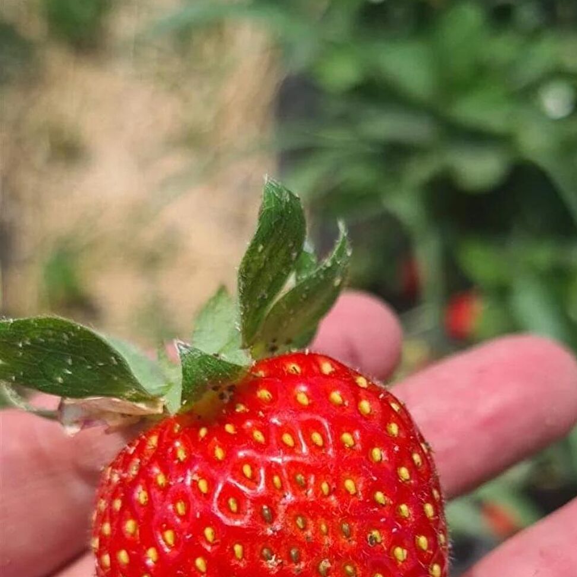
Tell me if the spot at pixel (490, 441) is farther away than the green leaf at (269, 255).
yes
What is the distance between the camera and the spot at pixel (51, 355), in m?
0.175
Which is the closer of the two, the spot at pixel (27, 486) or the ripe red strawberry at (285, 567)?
ripe red strawberry at (285, 567)
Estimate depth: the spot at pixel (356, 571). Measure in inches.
7.2
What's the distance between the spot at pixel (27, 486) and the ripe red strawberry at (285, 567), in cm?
5.3
